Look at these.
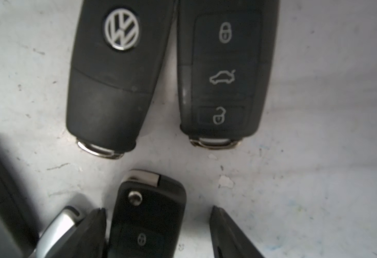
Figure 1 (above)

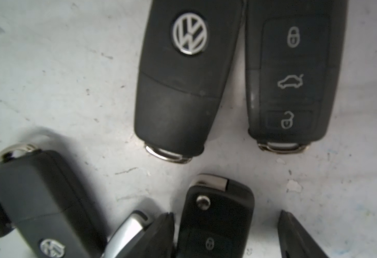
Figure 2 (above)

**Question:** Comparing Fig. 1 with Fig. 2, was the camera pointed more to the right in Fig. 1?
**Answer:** Yes

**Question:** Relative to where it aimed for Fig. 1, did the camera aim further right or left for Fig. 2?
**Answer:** Left

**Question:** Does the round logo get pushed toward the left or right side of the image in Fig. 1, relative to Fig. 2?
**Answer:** Left

